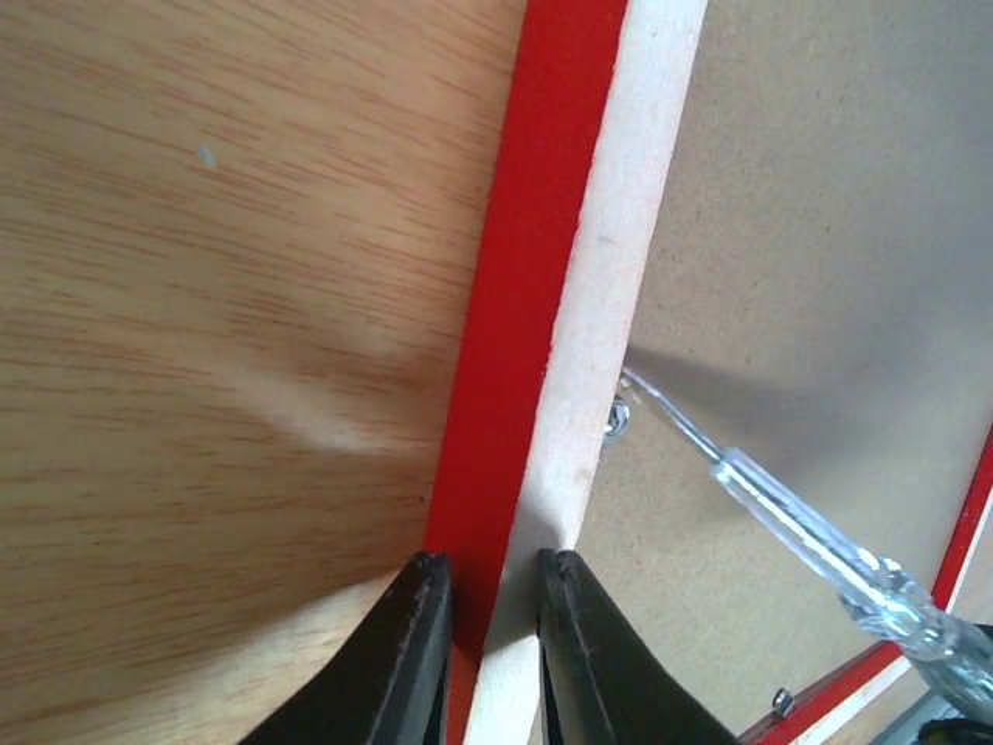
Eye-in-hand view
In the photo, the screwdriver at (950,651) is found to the right of the gripper.
